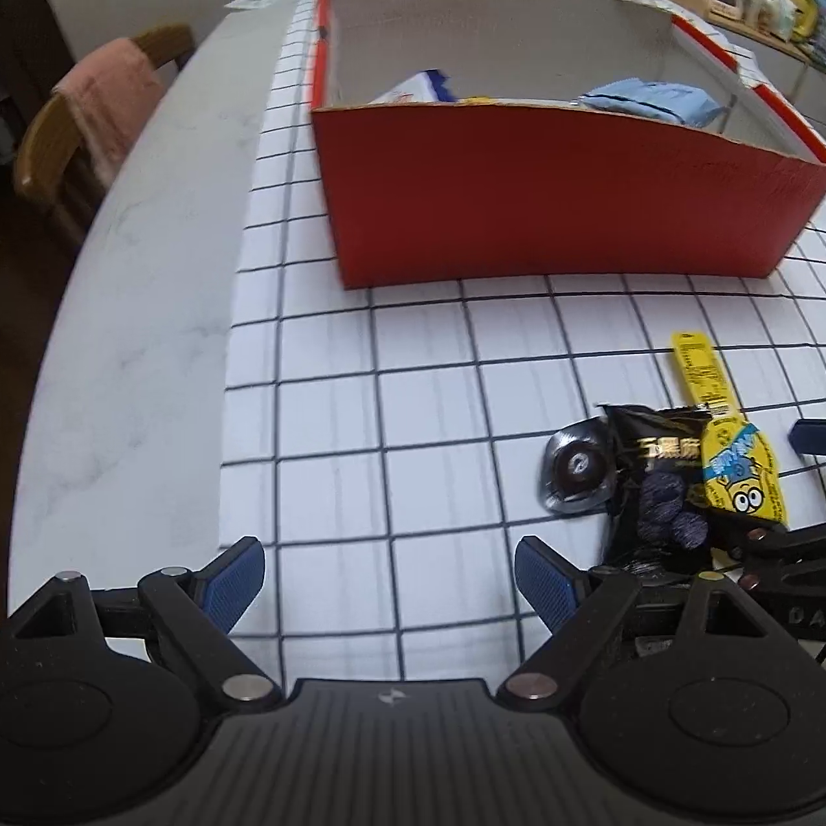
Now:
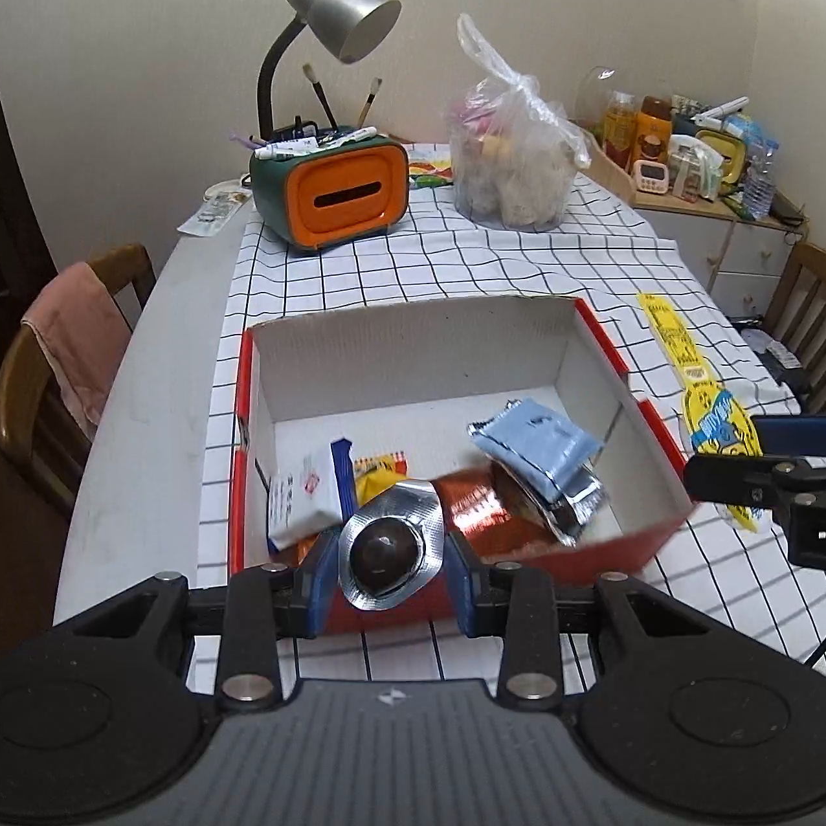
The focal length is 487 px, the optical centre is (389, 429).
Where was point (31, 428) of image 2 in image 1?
[57, 181]
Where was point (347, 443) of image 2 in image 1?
[440, 76]
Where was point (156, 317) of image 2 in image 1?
[201, 64]
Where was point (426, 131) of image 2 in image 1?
out of view
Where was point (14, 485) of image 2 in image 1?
[42, 319]
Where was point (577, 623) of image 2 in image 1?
on the gripper
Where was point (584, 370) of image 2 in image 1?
[687, 80]
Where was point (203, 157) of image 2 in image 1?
out of view
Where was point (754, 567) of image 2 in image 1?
out of view
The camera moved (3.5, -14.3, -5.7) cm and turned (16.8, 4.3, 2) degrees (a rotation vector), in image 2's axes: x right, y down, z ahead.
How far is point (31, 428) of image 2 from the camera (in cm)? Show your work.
Match in image 1: (57, 181)
Lens distortion: too large to triangulate
Depth by eye ≈ 49.3 cm
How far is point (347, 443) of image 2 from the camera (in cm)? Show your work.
Match in image 1: (440, 76)
Lens distortion: too large to triangulate
Depth by eye ≈ 34.0 cm
